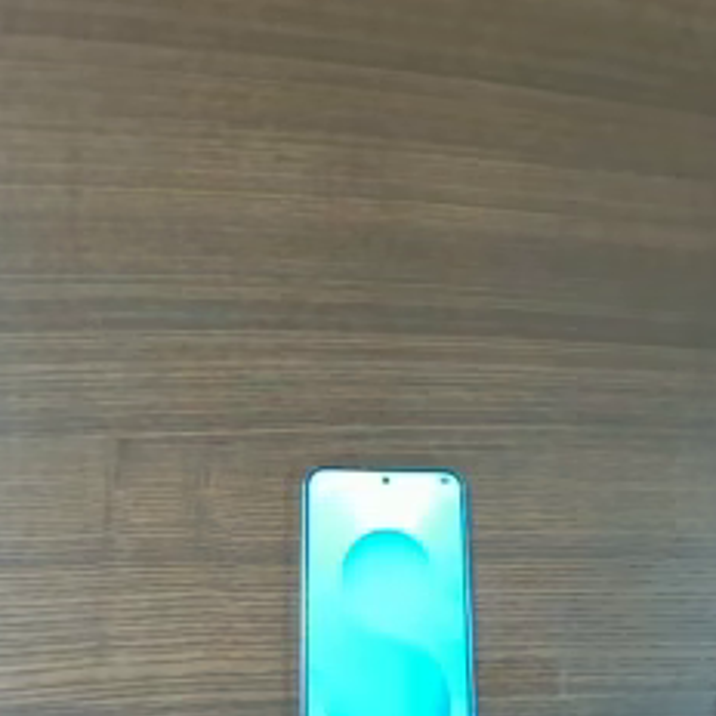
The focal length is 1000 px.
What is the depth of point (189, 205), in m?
0.450
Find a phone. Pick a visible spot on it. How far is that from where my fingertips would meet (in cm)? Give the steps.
Where the fingertips would meet: at (371, 686), depth ≈ 9.5 cm
Phone: at (390, 609), depth ≈ 41.1 cm
Ahead = object depth - fingertip depth = 41.1 - 9.5 = 31.6 cm
Right of the fingertips ≈ 0.5 cm
Down from the fingertips ≈ 8.0 cm
Distance = sqrt(ahead^2 + right^2 + down^2) = sqrt(31.6^2 + 0.5^2 + 8.0^2) = 32.6 cm
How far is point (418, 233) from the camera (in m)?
0.475
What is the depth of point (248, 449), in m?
0.424
